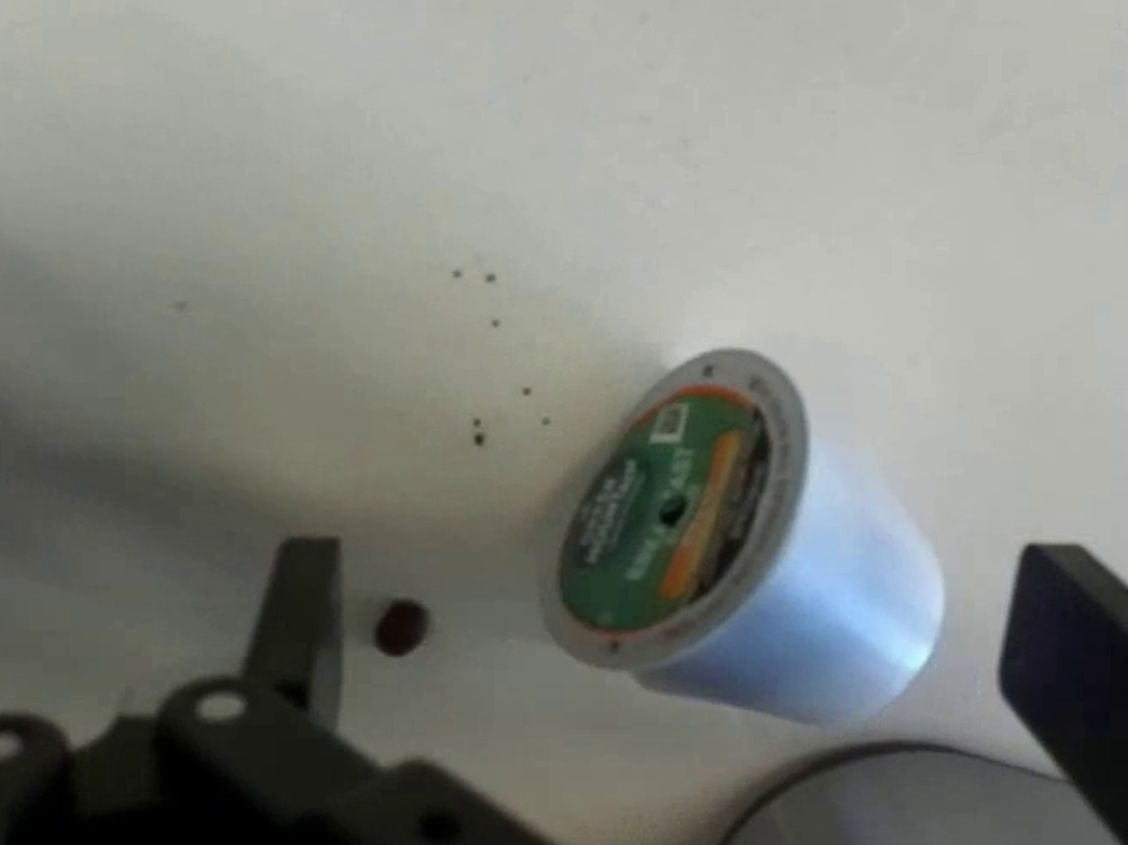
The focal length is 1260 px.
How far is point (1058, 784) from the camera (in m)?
0.235
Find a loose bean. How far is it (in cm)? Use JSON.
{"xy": [401, 626], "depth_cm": 21.5}
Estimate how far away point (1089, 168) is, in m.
0.187
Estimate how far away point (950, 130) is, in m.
0.183
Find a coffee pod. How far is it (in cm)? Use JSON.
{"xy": [759, 573], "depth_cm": 15.6}
